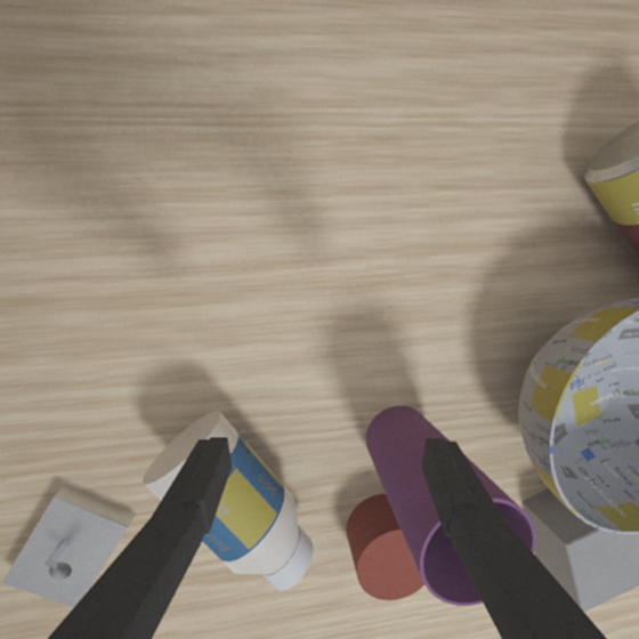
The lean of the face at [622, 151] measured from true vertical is 0°.
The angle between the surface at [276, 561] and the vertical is 60°.
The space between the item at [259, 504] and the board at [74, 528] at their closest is 4.2 cm.
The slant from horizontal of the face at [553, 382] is 86°.
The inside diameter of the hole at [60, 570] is 1.2 cm.
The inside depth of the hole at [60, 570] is 0.6 cm.
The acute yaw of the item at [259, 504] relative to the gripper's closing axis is 55°.
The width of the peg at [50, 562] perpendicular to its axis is 0.5 cm.
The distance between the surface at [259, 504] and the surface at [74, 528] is 11.2 cm.
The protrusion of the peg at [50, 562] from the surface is 1.1 cm.
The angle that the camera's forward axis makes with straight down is 13°.
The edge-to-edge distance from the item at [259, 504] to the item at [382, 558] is 2.7 cm.
